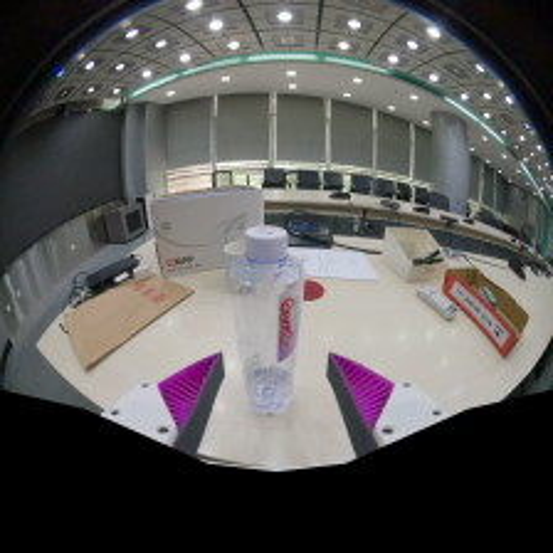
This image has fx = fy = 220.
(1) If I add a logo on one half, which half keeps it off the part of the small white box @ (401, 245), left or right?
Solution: Left.
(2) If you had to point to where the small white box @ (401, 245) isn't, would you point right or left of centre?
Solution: Left.
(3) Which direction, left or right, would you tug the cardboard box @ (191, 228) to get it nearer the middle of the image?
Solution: Right.
